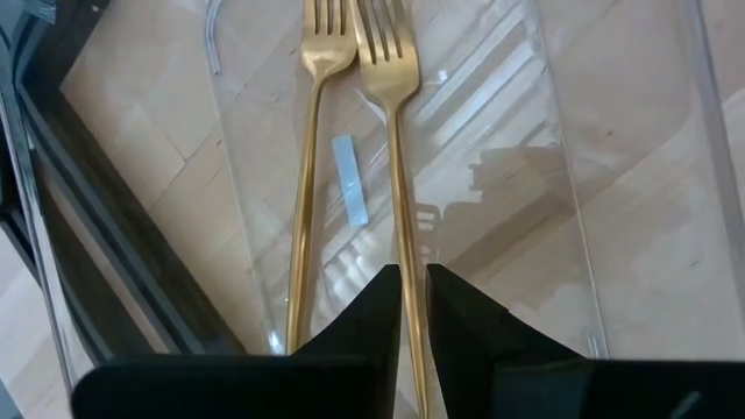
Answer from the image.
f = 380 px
the gold utensil seen at column 330, row 45 left/right of gripper: left
the gold utensil seen at column 330, row 45 ahead of fingertips along the approach axis (mm): 77
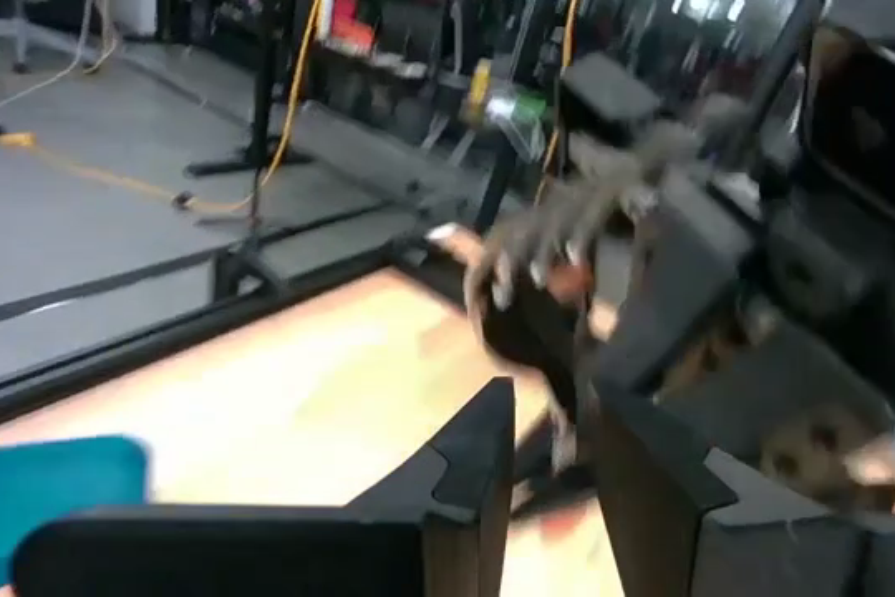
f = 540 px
the blue bin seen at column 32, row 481 left/right of gripper: left
the blue bin ahead of fingertips along the approach axis (mm): 106
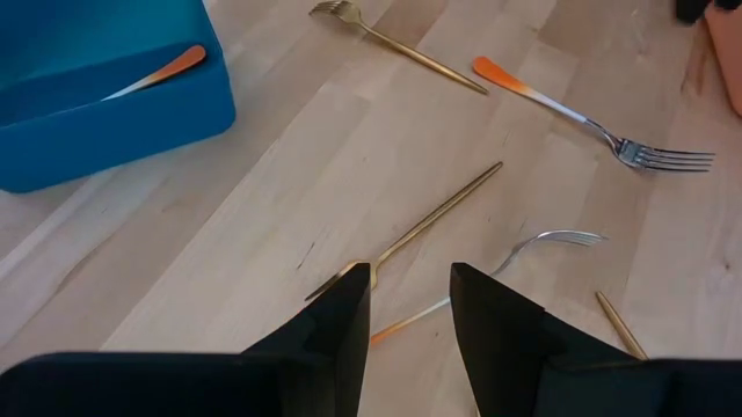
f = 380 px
the gold utensil seen at column 459, row 196 left/right of gripper: right
the gold utensil seen at column 459, row 196 ahead of fingertips along the approach axis (mm): 175
